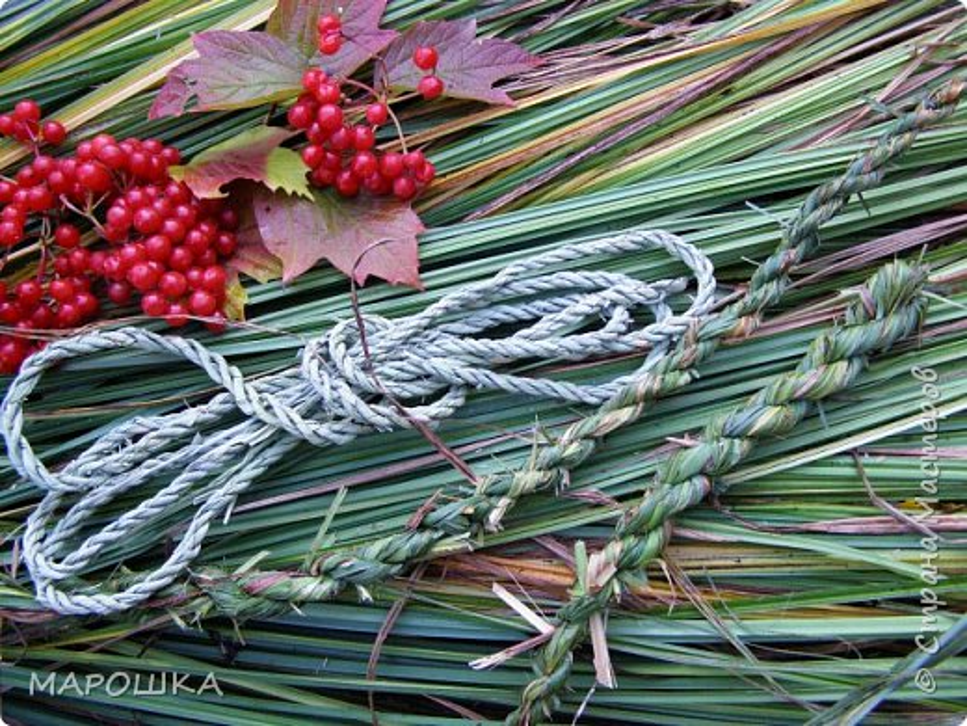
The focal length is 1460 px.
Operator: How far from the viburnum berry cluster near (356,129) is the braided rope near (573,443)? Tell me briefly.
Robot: Roughly 14.3 cm in a straight line.
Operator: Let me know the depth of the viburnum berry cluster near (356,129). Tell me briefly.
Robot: Around 53.4 cm.
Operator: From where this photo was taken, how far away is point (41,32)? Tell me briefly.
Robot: It's 58.3 cm away.
